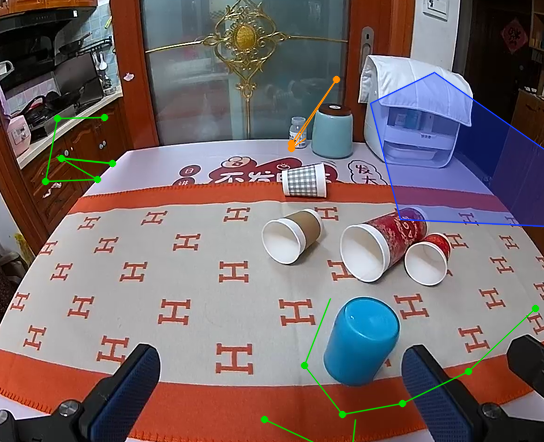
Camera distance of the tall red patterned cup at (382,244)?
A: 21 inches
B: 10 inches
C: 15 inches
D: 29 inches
C
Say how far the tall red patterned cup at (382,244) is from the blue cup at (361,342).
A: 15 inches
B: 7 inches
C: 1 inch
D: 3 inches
B
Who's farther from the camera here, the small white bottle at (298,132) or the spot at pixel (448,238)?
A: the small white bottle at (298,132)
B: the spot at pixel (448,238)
A
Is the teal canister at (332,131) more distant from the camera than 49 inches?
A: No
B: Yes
A
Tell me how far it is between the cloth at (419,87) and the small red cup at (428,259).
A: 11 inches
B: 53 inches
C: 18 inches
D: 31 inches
C
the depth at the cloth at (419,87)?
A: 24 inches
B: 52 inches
A
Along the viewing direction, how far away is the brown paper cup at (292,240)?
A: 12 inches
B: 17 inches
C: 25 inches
B
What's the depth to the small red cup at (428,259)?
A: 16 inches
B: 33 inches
A
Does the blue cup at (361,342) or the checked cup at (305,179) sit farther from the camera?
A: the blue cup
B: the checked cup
B
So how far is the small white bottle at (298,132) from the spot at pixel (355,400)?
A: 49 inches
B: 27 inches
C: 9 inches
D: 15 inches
B
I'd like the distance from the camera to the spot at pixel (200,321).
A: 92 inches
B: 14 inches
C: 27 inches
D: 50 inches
B
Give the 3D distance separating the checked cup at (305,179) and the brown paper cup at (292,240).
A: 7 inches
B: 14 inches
A
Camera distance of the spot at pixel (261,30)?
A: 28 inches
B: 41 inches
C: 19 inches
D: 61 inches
A
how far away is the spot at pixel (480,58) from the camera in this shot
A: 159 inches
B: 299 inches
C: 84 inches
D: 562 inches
C
